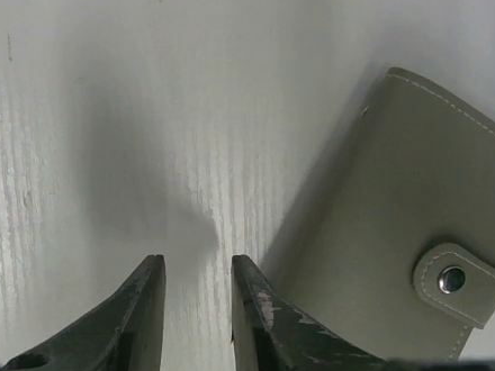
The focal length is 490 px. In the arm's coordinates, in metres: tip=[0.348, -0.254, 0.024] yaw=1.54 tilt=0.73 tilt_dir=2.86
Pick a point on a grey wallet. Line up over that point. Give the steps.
Grey wallet: pixel (396, 277)
Spot straight below the gripper: (187, 252)
Offset right in the image: about 0.066 m
Offset up in the image: about -0.008 m
Image right, in the arm's axes = (cos(yaw), sin(yaw)) = (cos(1.54), sin(1.54)) = (0.031, 1.000)
Image up, in the arm's axes = (-sin(yaw), cos(yaw)) = (-1.000, 0.031)
Move = offset right * image right + offset up * image up = 0.066 * (0.031, 1.000) + (-0.008) * (-1.000, 0.031) = (0.010, 0.066) m
Goal = tip + move = (0.348, -0.254) + (0.010, 0.066) = (0.358, -0.188) m
Distance to move = sqrt(0.010^2 + 0.066^2) = 0.067 m
Lined up before the move (within 0.02 m)? 0.067 >= 0.02, so no
